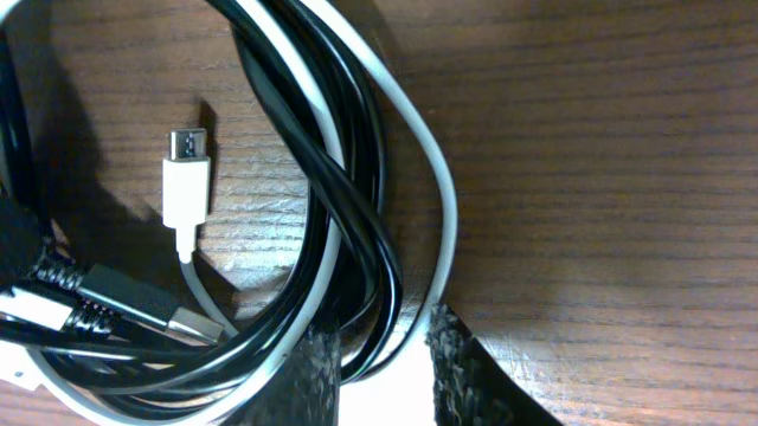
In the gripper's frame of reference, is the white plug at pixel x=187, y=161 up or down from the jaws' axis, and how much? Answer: Up 4.4 cm
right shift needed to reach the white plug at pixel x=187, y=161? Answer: No
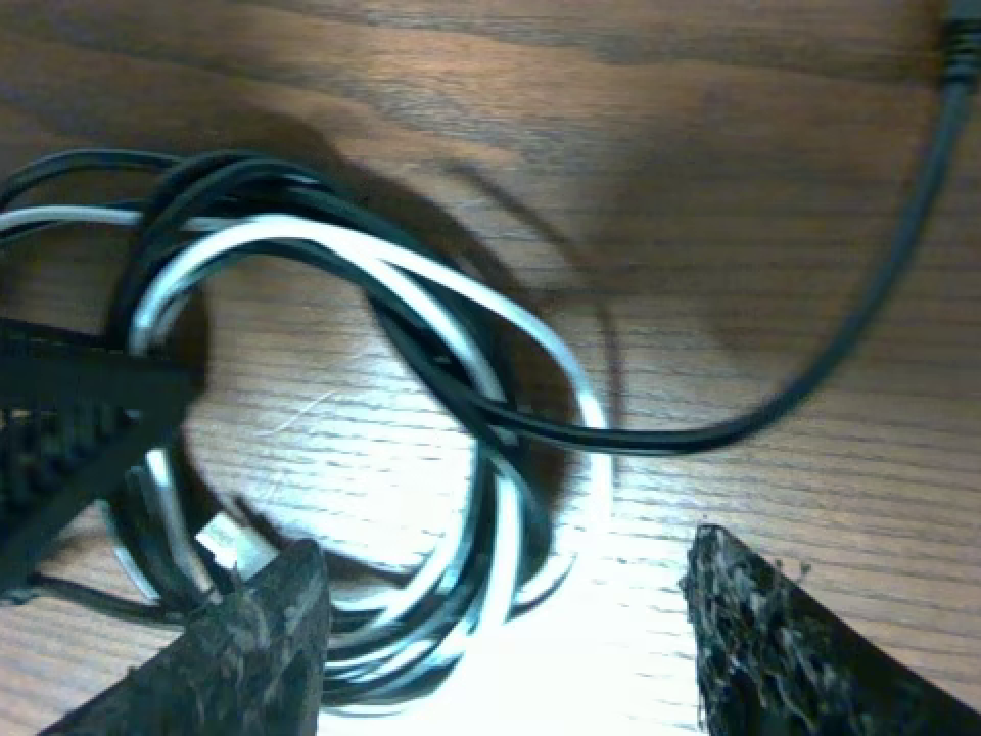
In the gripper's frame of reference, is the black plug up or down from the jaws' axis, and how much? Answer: Up 7.5 cm
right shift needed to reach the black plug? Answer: Yes
